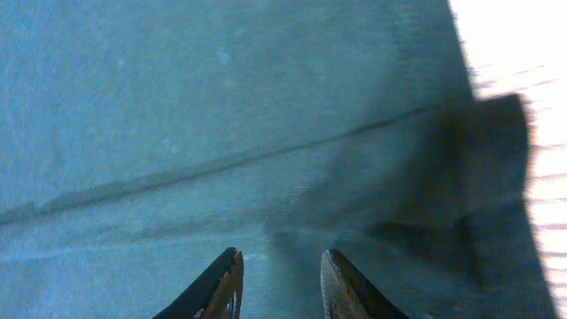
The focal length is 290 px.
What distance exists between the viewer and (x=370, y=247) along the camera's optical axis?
115 millimetres

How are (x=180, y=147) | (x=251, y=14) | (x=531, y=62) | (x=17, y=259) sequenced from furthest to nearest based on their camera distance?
(x=17, y=259) > (x=180, y=147) > (x=251, y=14) > (x=531, y=62)

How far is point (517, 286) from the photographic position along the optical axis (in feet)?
0.325

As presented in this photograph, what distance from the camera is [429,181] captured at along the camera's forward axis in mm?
104

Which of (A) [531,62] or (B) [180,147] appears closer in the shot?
(A) [531,62]

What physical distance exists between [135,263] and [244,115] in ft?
0.360

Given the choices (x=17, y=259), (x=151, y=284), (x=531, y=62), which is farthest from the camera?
(x=17, y=259)

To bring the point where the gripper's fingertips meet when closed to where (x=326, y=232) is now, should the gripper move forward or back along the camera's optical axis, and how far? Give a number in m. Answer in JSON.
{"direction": "forward", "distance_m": 0.025}

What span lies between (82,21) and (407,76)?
16.1 cm

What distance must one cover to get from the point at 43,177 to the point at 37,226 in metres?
0.037

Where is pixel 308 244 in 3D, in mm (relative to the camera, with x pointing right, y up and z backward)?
(12, -37, -123)

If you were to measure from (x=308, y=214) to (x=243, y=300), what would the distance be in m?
0.058

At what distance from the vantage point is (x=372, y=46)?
0.103 m

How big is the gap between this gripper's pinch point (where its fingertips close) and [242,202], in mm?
43

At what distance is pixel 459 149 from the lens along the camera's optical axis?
99 mm

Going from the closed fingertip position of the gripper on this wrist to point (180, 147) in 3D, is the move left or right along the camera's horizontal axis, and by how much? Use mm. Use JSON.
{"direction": "left", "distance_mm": 48}

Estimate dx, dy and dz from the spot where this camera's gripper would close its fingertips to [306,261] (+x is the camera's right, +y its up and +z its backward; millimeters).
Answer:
(12, -10, -30)

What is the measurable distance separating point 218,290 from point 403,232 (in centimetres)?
7.4

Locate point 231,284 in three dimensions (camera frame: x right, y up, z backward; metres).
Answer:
(-0.014, -0.036, -0.082)

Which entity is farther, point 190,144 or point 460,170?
point 190,144

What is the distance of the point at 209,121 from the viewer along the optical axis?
0.131 meters

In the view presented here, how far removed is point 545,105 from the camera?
89mm

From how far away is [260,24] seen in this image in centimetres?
11.6

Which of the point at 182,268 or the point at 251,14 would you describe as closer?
the point at 251,14

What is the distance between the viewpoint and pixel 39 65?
0.539ft

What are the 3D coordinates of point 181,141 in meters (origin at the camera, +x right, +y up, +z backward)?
(-0.048, 0.008, -0.138)

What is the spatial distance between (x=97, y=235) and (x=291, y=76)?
14.8 cm
